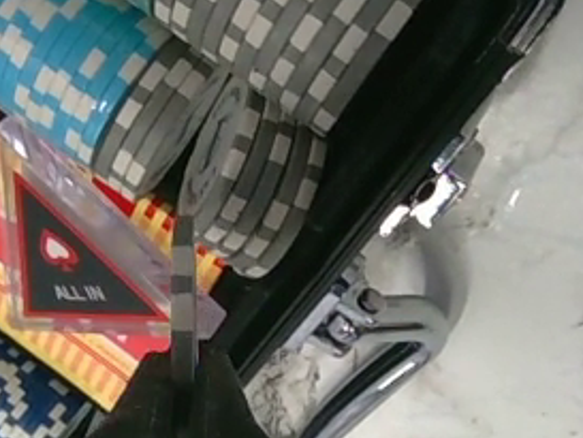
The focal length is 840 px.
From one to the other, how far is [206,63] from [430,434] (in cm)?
13.7

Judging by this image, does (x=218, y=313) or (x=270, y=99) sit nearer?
(x=270, y=99)

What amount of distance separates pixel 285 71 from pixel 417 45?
2.2cm

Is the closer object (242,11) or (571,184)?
(242,11)

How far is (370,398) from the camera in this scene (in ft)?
0.78

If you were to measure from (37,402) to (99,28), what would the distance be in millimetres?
145

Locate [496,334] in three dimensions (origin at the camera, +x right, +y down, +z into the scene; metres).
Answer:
(0.052, 0.029, 0.216)

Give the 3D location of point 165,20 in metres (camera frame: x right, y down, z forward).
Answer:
(-0.023, -0.035, 0.149)

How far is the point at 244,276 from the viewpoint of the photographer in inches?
7.29

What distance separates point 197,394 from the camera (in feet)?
0.39

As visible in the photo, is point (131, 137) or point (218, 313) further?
point (218, 313)

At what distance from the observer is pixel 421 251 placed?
21.1 centimetres

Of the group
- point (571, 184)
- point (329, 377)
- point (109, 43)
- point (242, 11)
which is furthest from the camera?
point (329, 377)

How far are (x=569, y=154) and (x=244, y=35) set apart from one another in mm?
80

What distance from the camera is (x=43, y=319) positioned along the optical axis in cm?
22.8

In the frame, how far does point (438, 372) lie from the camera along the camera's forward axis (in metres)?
0.23

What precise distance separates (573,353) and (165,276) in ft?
0.33

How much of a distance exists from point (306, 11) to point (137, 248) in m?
0.09

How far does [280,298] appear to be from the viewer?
184 mm

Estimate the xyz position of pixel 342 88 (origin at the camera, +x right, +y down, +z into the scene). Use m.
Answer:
(0.008, -0.021, 0.137)

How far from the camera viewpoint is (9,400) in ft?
0.85

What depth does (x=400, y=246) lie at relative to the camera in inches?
8.34

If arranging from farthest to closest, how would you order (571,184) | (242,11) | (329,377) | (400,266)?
(329,377) > (400,266) > (571,184) > (242,11)
